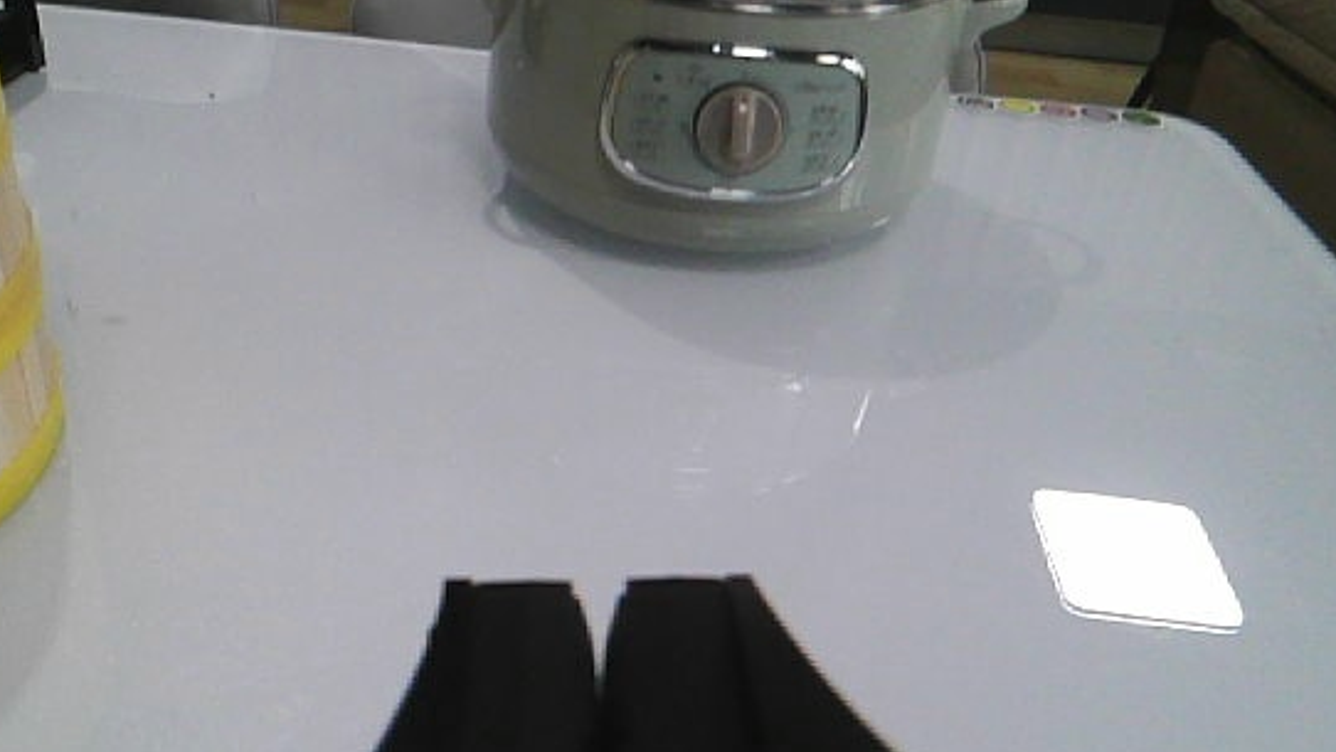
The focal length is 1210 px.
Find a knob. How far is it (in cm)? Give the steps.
Position in the image: (738, 124)
Endpoints: (738, 85), (738, 176)
Apparent size = 176 - 85 = 91 px
Real size ≈ 4.1 cm
Distance from the camera = focal length × real size / apparent size = 1210 × 4.1 / 91 = 54.5 cm
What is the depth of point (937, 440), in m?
0.498
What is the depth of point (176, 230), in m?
0.614
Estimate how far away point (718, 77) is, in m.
0.540
